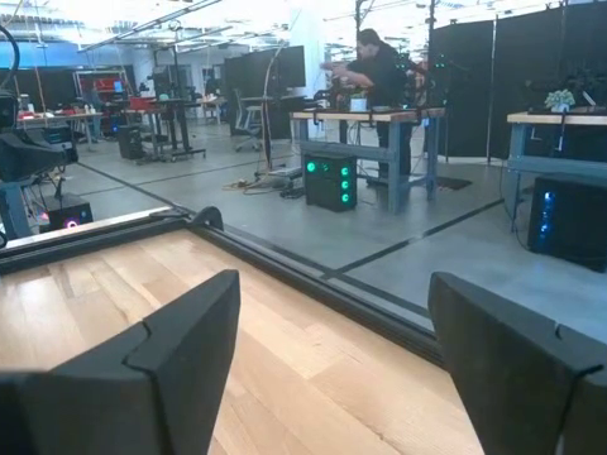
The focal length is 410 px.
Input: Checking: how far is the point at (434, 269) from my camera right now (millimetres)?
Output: 2402 mm
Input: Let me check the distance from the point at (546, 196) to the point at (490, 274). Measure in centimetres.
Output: 66.7 cm
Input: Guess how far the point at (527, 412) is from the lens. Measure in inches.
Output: 2.8 in
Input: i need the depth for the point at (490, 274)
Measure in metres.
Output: 2.315 m
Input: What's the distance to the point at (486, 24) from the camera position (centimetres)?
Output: 414.7 cm
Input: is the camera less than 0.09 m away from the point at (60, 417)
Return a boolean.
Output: true
